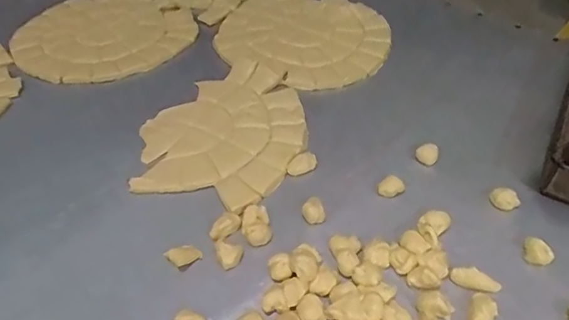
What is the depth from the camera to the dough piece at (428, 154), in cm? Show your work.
Edges: (415, 154), (438, 154)
Actual size across the view ≈ 3.2 cm
Apparent size = 438 - 415 = 23 px
Focal length ≈ 480 px
Depth = focal length × actual size / apparent size = 480 × 3.2 / 23 = 66.8 cm
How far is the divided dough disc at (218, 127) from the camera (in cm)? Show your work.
Edges: (139, 134), (307, 134)
Actual size across the view ≈ 24.6 cm
Apparent size = 307 - 139 = 168 px
Depth = focal length × actual size / apparent size = 480 × 24.6 / 168 = 70.3 cm
